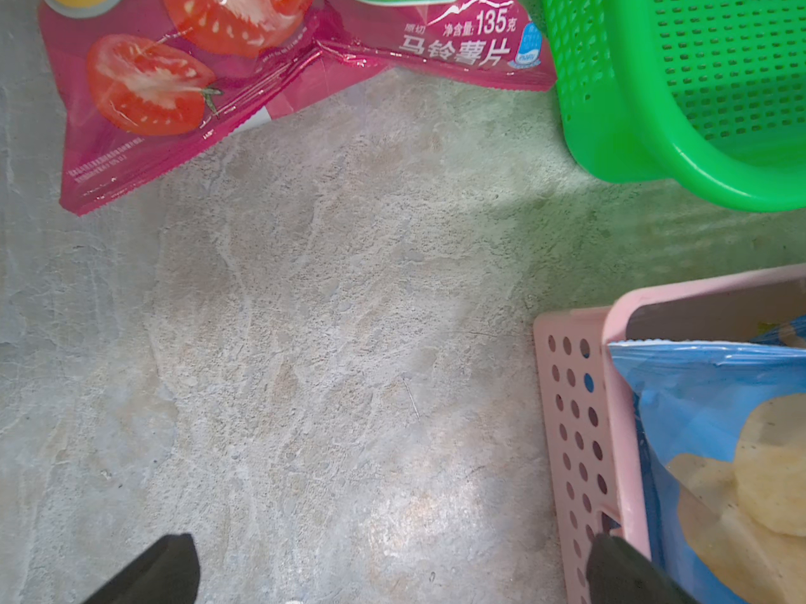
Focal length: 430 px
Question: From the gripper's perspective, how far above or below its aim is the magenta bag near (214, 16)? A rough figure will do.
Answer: up 10 centimeters

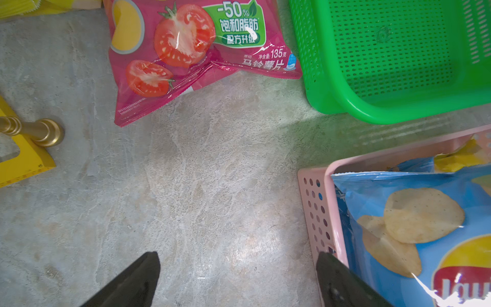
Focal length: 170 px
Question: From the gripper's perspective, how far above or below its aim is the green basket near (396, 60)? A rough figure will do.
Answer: up 10 centimeters

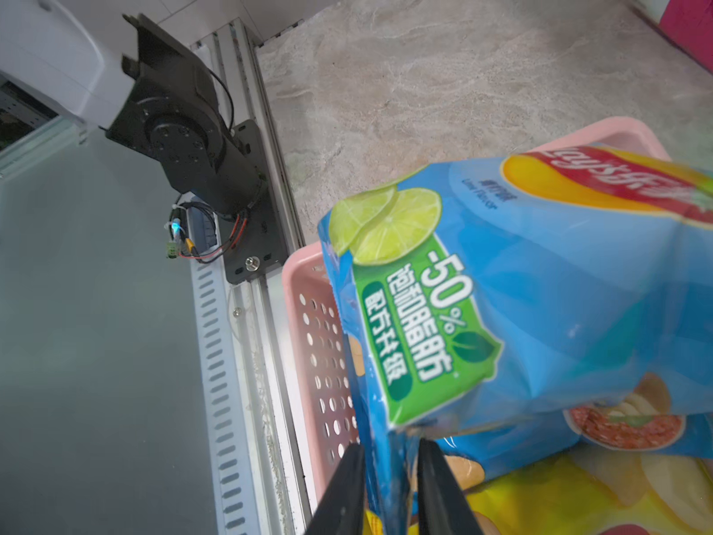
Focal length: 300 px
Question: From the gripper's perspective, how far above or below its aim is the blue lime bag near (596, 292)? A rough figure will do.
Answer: up 5 centimeters

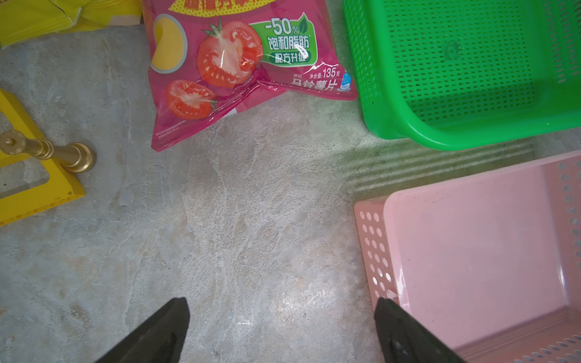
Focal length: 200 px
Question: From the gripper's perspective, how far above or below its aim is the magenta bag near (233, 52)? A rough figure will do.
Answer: up 11 centimeters

